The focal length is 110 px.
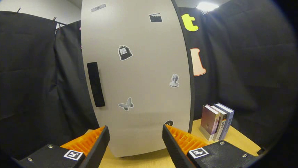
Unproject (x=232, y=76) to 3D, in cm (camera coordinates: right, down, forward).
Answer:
(79.1, -6.8, 85.3)

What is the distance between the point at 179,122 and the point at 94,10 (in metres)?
0.501

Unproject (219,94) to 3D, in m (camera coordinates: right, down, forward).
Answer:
(0.726, 0.129, 0.995)

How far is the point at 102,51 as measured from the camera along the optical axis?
283 mm

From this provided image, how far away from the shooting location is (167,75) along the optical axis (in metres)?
0.321

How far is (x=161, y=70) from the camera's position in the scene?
12.46 inches

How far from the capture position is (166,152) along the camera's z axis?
536 millimetres

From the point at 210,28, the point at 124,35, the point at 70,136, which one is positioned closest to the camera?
the point at 124,35

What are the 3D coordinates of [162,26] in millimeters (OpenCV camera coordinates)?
(44, -195, 296)

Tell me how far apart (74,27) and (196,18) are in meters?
1.367

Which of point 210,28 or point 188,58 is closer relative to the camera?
point 188,58

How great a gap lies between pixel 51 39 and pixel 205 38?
159.9cm

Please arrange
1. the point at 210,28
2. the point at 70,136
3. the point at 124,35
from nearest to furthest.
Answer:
the point at 124,35 → the point at 70,136 → the point at 210,28

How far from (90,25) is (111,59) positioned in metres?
0.145

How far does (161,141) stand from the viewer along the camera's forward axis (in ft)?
1.194

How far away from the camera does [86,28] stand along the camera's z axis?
260 millimetres

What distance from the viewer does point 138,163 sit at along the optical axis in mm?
450

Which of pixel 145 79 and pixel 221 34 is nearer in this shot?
pixel 145 79

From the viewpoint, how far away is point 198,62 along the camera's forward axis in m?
1.010

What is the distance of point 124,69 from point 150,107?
150 mm

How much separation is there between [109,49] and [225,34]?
1104 millimetres

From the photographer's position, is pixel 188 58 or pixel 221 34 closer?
pixel 188 58

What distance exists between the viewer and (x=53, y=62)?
758mm
